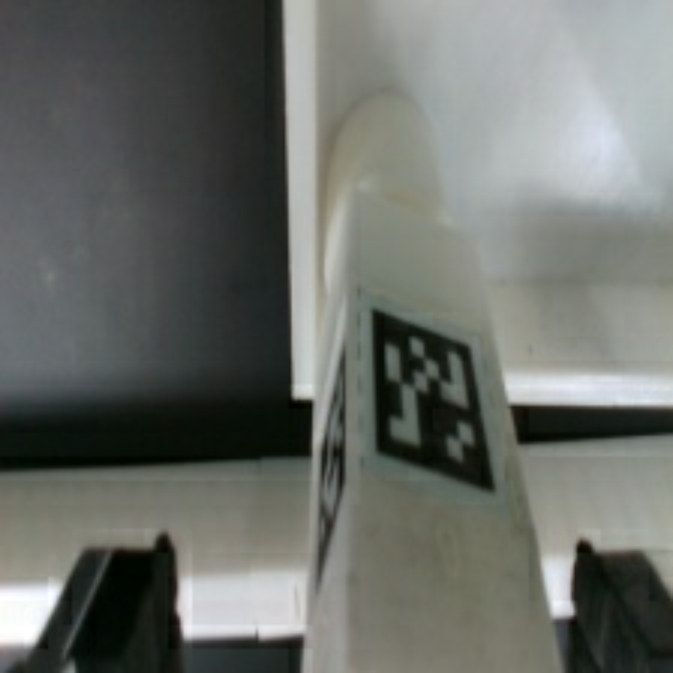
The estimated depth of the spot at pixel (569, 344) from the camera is fifteen centimetres.
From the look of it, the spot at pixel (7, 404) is eighteen centimetres from the camera.
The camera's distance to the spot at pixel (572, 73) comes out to thirteen centimetres.
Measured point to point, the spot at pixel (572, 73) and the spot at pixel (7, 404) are twenty centimetres apart.
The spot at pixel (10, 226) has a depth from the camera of fifteen centimetres.
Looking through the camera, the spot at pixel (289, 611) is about eighteen centimetres away.
